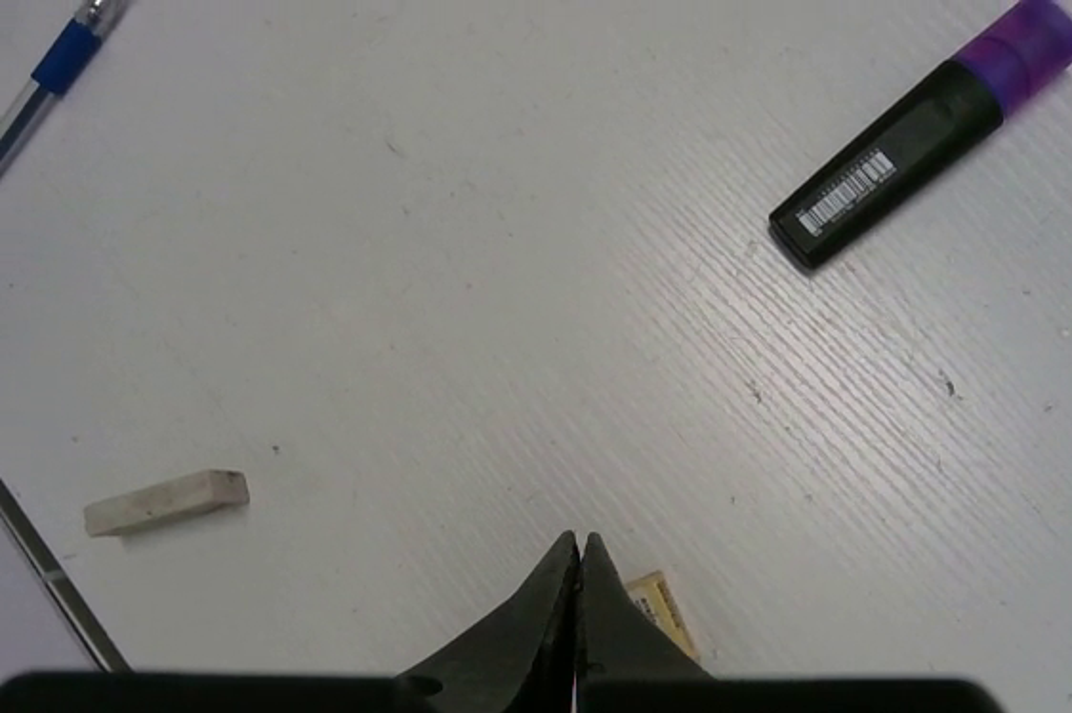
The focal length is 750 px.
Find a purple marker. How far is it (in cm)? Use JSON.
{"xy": [943, 119], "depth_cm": 23.1}
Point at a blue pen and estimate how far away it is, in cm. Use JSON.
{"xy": [79, 42], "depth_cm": 29.6}
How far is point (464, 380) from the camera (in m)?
0.268
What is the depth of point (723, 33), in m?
0.258
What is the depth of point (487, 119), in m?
0.271
